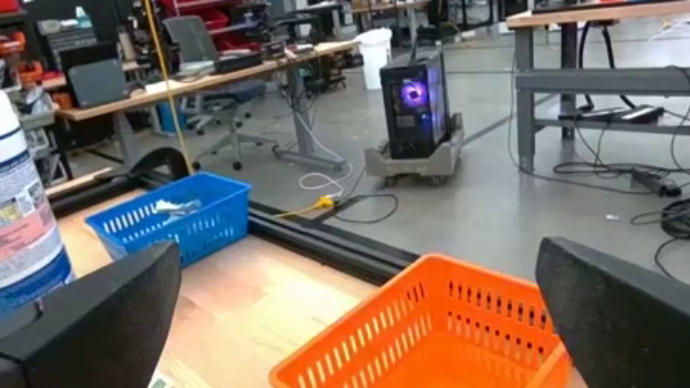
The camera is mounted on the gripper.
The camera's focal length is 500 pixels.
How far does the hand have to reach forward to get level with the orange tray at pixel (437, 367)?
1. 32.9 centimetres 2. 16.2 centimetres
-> 2
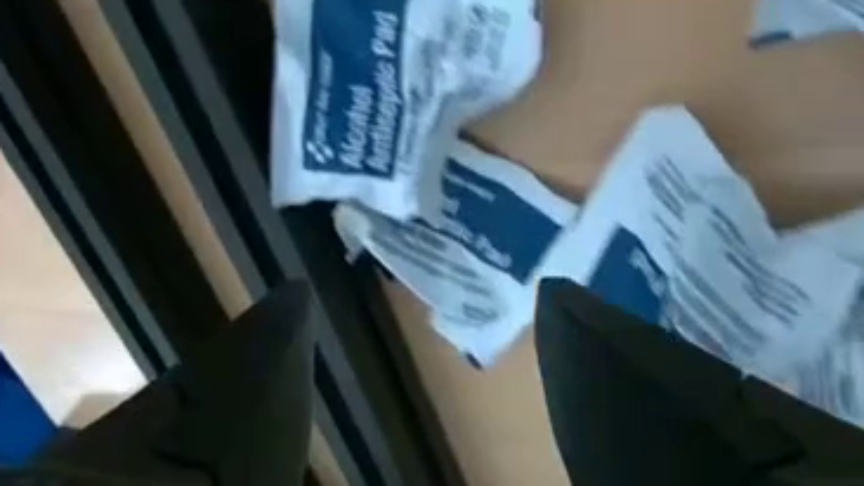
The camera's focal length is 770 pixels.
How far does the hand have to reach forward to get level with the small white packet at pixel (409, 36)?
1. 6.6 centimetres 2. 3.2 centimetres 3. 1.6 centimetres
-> 2
